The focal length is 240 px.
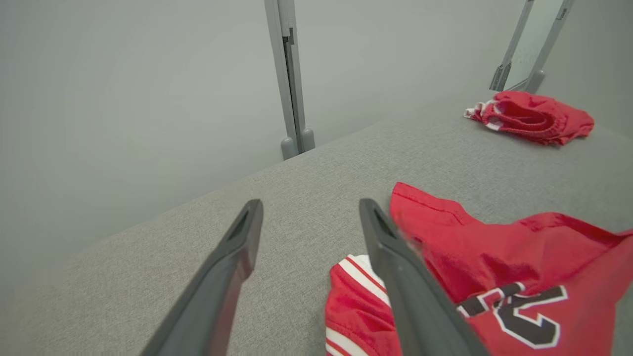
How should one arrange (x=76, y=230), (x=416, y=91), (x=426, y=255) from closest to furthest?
(x=426, y=255) < (x=76, y=230) < (x=416, y=91)

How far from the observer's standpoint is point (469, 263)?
19.0 cm

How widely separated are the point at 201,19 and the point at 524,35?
4.117 ft

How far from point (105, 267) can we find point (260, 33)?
19.09 inches

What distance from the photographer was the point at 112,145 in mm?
472

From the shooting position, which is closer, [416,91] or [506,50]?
[416,91]

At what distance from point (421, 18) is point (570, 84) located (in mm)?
703

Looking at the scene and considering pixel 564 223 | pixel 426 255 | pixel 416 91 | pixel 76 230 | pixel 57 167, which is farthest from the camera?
pixel 416 91

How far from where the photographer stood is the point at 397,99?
854mm

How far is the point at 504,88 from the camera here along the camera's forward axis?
112.0cm

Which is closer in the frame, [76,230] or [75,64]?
[75,64]

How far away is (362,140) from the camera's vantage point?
0.442 metres

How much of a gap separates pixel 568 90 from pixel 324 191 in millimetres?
1175

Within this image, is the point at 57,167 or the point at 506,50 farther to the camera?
the point at 506,50

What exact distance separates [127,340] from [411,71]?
3.012 feet

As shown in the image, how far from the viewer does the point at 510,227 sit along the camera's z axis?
0.725 ft

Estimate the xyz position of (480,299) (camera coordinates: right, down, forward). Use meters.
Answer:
(0.126, 0.096, 0.183)

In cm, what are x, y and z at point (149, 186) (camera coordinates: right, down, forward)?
(-38.2, 2.9, 55.9)

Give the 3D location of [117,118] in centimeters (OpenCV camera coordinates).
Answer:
(-37.5, -10.5, 45.4)

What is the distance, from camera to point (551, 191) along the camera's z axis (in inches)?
11.96

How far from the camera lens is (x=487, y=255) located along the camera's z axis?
18.9 cm

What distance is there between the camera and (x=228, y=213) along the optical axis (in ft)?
1.090

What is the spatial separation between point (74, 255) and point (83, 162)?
0.778 feet
